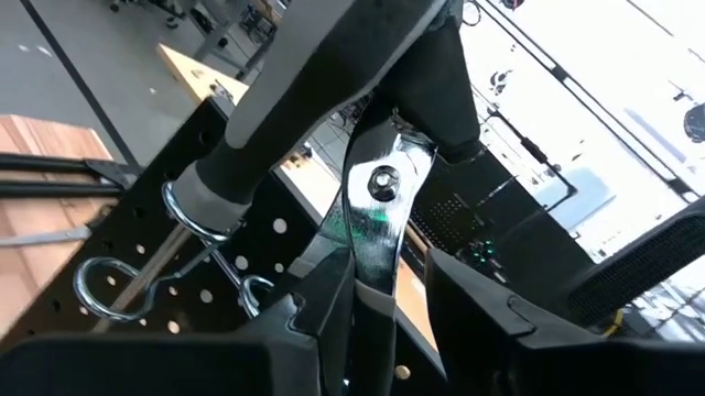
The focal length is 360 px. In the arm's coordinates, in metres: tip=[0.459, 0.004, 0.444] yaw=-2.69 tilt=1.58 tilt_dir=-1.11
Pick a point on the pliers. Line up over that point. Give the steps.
Pliers: pixel (375, 220)
Spot straight below the gripper: (383, 266)
Offset right in the image ≈ -0.009 m
Offset up in the image ≈ 0.010 m
Image right, in the arm's axes = (cos(yaw), sin(yaw)) = (cos(-2.69), sin(-2.69)) = (-0.900, -0.436)
Image up, in the arm's axes = (-sin(yaw), cos(yaw)) = (0.436, -0.900)
Move = offset right · image right + offset up · image up = -0.009 · (-0.900, -0.436) + 0.010 · (0.436, -0.900) = (0.012, -0.005) m
Goal = tip + move = (0.459, 0.004) + (0.012, -0.005) = (0.471, -0.001) m
Length of the move = √(0.012² + (-0.005)²) = 0.013 m
Lined up before moving (within 0.02 m)? 0.013 < 0.02, so yes
